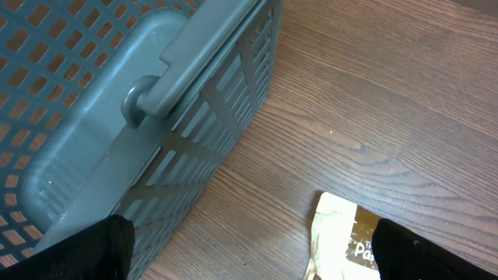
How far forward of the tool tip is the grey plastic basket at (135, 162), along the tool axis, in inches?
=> 0.4
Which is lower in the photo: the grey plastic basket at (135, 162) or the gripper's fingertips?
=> the gripper's fingertips
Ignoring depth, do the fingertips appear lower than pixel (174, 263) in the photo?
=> no
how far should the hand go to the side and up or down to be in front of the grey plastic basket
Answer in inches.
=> 1.6 left, 0.9 up
